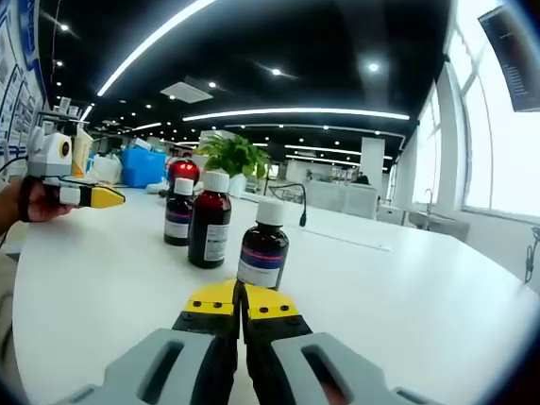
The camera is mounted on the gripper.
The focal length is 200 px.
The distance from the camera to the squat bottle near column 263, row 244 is 17.6 centimeters.
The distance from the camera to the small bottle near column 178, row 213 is 27.4 centimeters.
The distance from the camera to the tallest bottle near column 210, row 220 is 22.3 centimeters.
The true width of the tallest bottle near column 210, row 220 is 4.6 centimeters.
